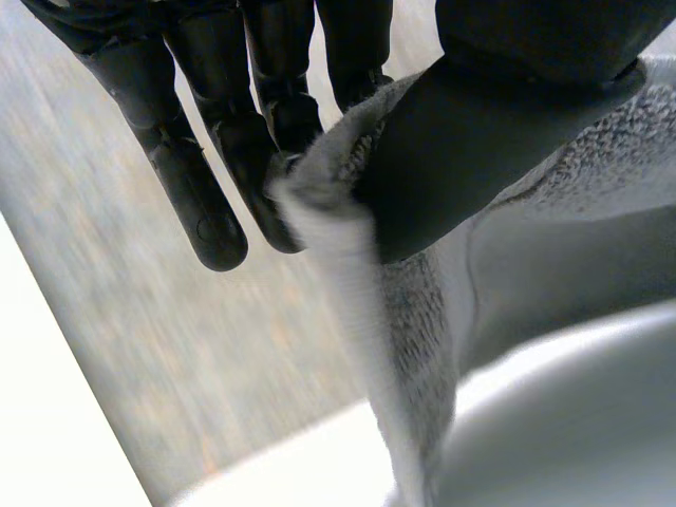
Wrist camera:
Input: What is the distance between the camera and the surface at x=99, y=221 (centimeters)? No need to be exact. Spell it out.
Output: Fifty-six centimetres.
Input: Give the depth of the surface at x=23, y=261 relative to the camera. Answer in centimeters. No need to be exact. Spell it out.
Output: Fifty-three centimetres.
Input: How far away does the surface at x=75, y=377 sit from the point where this was shot (centimeters)? No need to be exact. Spell it out.
Output: Fifty-three centimetres.
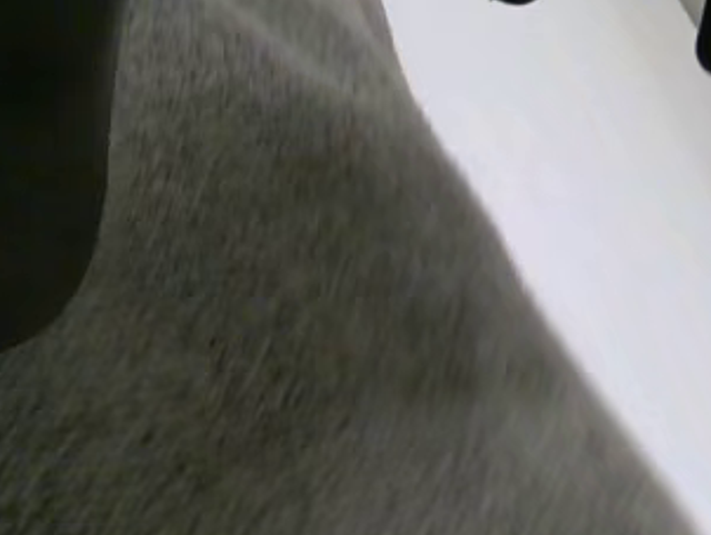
Input: What is the distance between the camera and the surface at x=610, y=194 (centimeters)? No need to be exact. Spell it out.
Output: Forty-three centimetres.
Input: Give the depth of the surface at x=486, y=64 relative to the camera. Answer in centimeters. No need to be exact. Spell it out.
Output: Forty-one centimetres.
Input: How far away does the surface at x=650, y=248 sit from the point where this was shot (centimeters)? No need to be exact. Spell it out.
Output: Forty-three centimetres.
